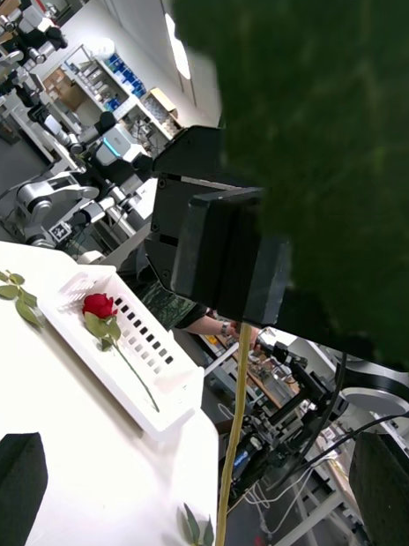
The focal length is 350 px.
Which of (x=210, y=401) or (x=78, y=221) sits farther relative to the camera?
(x=210, y=401)

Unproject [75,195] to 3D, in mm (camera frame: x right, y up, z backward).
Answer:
(-775, 466, -2058)

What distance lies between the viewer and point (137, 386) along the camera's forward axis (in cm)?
76.4

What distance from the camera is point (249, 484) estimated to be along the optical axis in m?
1.10

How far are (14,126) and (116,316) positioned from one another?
6.05 metres

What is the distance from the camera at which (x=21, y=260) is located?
0.77 m

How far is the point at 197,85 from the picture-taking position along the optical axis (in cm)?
545.1

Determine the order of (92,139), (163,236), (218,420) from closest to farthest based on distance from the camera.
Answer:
(163,236) < (92,139) < (218,420)

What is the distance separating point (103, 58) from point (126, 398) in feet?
21.73

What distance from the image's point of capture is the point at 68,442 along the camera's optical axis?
47.7 centimetres

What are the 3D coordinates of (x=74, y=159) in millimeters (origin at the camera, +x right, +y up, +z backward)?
(-1090, 955, -2868)

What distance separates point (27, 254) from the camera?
0.82 meters

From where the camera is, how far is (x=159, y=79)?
592.3 cm

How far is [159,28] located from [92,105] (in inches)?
66.95

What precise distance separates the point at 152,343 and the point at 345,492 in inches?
86.00

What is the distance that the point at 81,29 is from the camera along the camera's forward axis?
5.79 metres

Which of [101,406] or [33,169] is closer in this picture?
[101,406]
